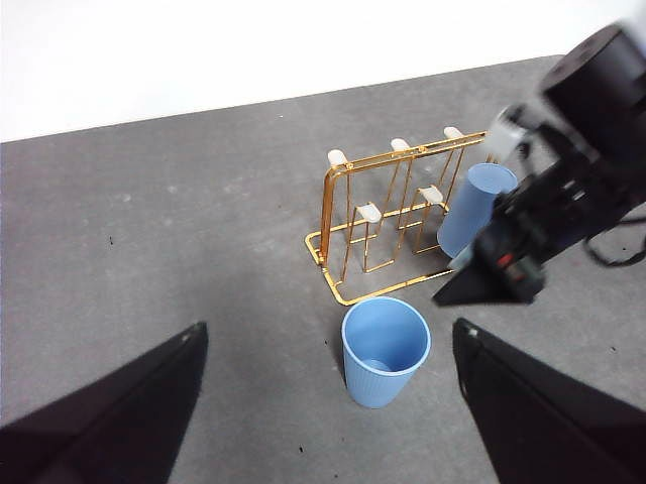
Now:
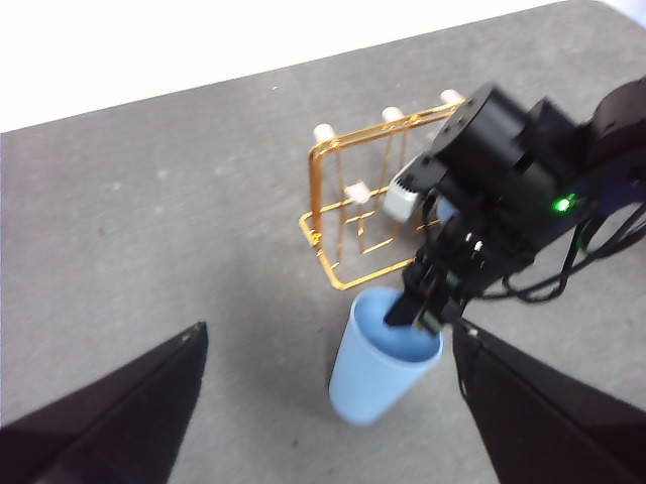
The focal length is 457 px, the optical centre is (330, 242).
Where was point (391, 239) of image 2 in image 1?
[391, 261]
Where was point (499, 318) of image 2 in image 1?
hidden
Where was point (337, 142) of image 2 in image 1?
[351, 166]
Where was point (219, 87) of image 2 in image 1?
[228, 112]
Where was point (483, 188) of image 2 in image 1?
moved
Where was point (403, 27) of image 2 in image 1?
[403, 70]
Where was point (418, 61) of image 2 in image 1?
[416, 100]
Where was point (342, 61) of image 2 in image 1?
[346, 96]
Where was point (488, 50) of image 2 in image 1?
[480, 96]
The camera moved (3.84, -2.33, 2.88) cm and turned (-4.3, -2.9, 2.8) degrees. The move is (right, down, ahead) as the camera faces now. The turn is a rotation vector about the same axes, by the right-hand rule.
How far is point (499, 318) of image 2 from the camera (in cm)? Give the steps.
Same point in image 1: hidden, so can't triangulate
Depth ≈ 53.2 cm
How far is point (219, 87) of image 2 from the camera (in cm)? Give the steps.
Same point in image 1: (228, 112)
Lens distortion: small
With the camera's turn undone = (228, 112) rotated by (4.3, 2.9, -2.8) degrees = (243, 80)
Disparity in x = 243 − 219 = 24 px
Pixels from centre = 243 − 330 = -87 px
Depth = (focal length × move right − pixels from centre × move ahead) ÷ disparity = (457 × 3.84 − (-87) × 2.88) ÷ 24 = (1754.88 − (-250.56)) ÷ 24 = 2005.44 ÷ 24 = 83.6 cm
